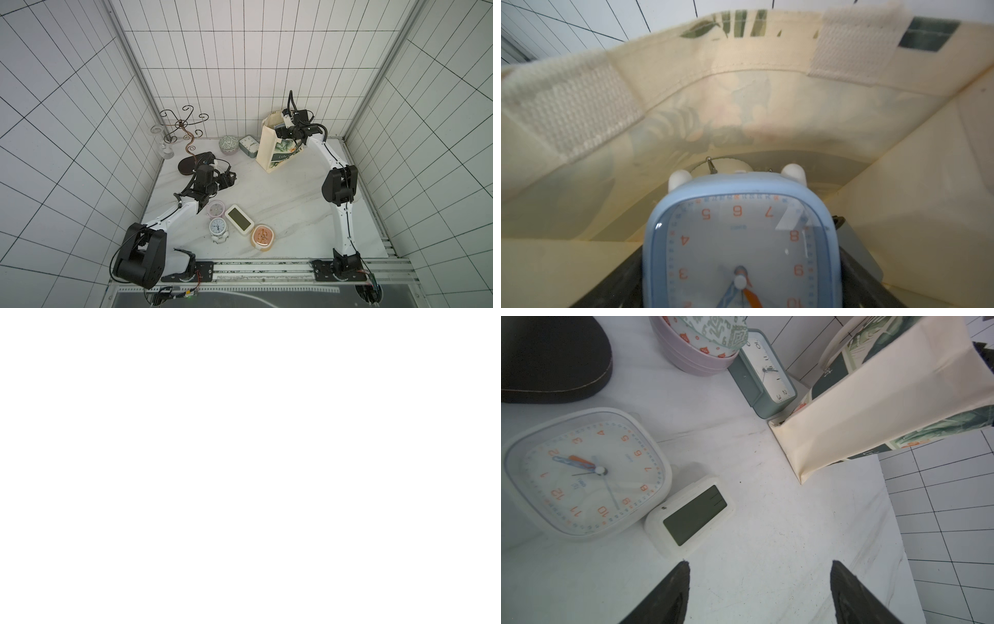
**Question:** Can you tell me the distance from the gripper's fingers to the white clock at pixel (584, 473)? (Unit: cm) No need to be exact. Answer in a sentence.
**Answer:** The distance from the fingertips to the white clock at pixel (584, 473) is 15cm.

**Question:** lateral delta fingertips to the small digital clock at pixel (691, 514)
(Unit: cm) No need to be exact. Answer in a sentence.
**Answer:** Laterally, the small digital clock at pixel (691, 514) lies away from the gripper tips by 7cm to the left.

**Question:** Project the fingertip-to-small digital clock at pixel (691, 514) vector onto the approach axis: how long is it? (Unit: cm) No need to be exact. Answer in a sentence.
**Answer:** The remaining forward travel before the fingers are even with the small digital clock at pixel (691, 514) is 8cm.

